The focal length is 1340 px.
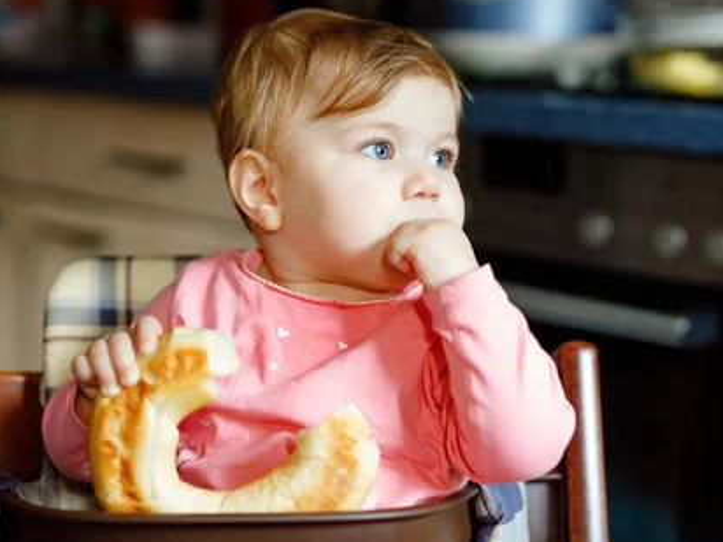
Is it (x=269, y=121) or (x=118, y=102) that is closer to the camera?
(x=269, y=121)

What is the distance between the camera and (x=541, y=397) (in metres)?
0.75

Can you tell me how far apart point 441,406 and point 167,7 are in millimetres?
2128

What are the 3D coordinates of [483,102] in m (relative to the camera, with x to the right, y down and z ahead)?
(0.16, -0.21, 1.69)

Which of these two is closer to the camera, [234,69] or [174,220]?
[234,69]

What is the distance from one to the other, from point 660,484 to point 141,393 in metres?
0.95

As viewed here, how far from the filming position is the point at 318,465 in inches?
28.3

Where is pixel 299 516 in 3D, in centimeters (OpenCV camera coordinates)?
(-3, 12, 66)

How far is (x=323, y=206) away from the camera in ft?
2.77

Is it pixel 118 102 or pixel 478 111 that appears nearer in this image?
pixel 478 111

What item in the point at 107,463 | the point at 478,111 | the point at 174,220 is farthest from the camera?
the point at 174,220

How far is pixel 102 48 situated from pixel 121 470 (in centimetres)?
218

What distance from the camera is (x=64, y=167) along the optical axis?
2.42 metres

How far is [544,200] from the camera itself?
1651mm

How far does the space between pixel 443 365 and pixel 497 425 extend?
8 centimetres

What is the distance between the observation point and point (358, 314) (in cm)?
87

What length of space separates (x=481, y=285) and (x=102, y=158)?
1.67 meters

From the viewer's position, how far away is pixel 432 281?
2.55 feet

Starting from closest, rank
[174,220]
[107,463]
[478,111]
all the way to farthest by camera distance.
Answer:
[107,463], [478,111], [174,220]

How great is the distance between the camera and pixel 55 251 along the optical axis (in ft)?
8.00

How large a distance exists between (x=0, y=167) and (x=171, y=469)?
1.93 metres

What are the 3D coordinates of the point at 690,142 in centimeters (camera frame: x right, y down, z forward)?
(36, -14, 147)

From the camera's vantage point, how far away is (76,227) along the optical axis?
2388 millimetres
